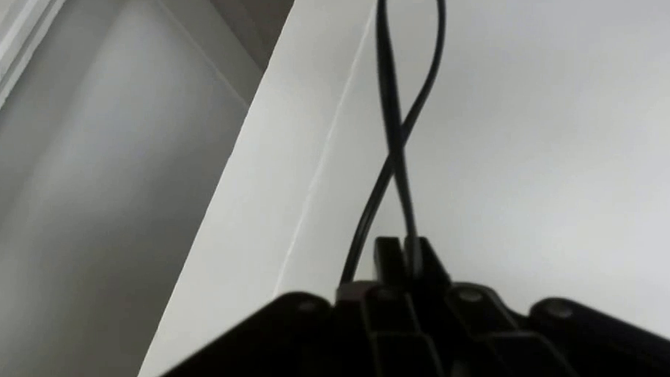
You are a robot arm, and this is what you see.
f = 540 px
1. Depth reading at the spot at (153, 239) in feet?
5.7 feet
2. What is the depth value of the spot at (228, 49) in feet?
6.7 feet
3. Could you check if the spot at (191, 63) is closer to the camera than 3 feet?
No
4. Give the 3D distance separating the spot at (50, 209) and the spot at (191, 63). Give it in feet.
2.4 feet
